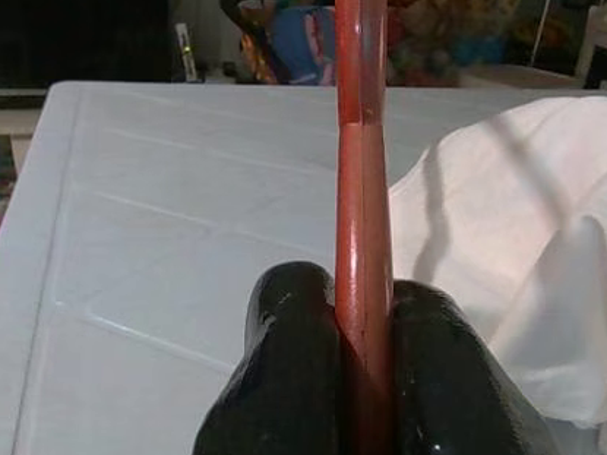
Depth to the surface at (569, 354), please.
=> I'd estimate 7.4 in.
Depth to the surface at (348, 240), please.
=> I'd estimate 3.2 in.
Depth to the surface at (95, 299), please.
=> I'd estimate 11.5 in.
Depth to the surface at (41, 288), please.
=> I'd estimate 11.7 in.
Depth to the surface at (266, 309), please.
=> I'd estimate 3.2 in.
Depth to the surface at (464, 275), please.
=> I'd estimate 8.8 in.
what's the real distance the surface at (569, 354) to the surface at (464, 275)
=> Looks like 1.9 in.
